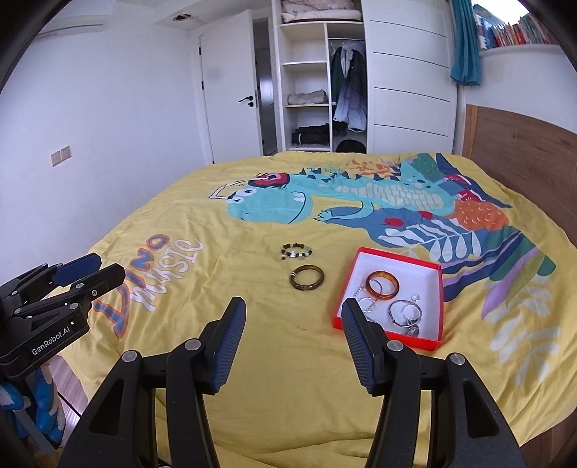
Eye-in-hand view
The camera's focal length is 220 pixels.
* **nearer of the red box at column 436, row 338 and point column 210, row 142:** the red box at column 436, row 338
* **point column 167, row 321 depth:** 397mm
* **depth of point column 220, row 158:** 2386mm
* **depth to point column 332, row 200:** 789mm
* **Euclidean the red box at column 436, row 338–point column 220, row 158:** 2639mm
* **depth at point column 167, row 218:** 784mm
